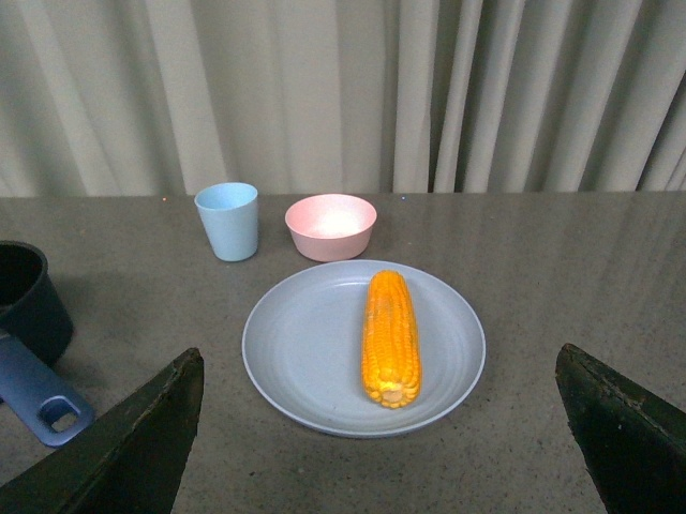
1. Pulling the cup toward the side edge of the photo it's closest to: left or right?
left
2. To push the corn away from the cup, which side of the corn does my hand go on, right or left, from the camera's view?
left
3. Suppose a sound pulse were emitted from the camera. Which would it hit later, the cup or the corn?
the cup
